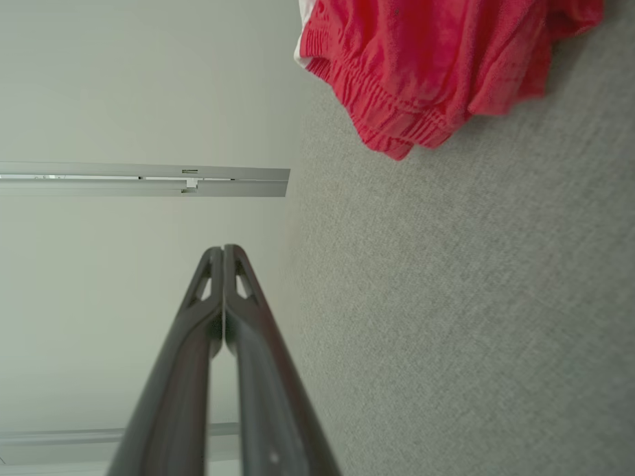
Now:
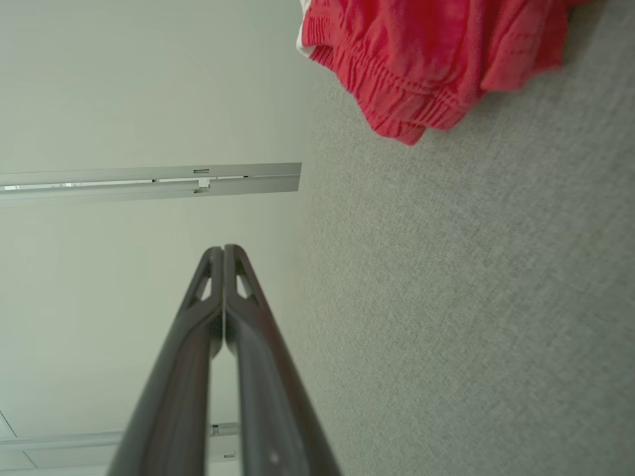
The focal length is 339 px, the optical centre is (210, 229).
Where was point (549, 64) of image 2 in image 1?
[532, 93]
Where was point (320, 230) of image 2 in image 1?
[305, 237]
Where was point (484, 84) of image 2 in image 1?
[471, 107]
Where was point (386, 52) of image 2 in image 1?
[381, 70]
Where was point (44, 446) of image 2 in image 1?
[14, 442]
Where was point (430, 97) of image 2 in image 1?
[420, 116]
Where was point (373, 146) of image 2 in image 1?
[361, 158]
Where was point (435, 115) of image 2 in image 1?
[423, 133]
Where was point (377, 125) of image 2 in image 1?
[367, 139]
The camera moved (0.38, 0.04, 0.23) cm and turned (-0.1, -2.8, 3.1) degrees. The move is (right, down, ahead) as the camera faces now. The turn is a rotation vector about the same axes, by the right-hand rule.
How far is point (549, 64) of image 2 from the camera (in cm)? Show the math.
Same point in image 1: (532, 93)
Lens distortion: too large to triangulate
Depth by eye: about 10.9 cm
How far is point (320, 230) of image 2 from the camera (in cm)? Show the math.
Same point in image 1: (305, 237)
Lens distortion: small
Without the rotation = (305, 237) rotated by (0.1, 2.8, -3.1) degrees = (323, 231)
Parallax in x = 323 - 320 = 3 px, too small to triangulate
Depth by eye: about 34.4 cm
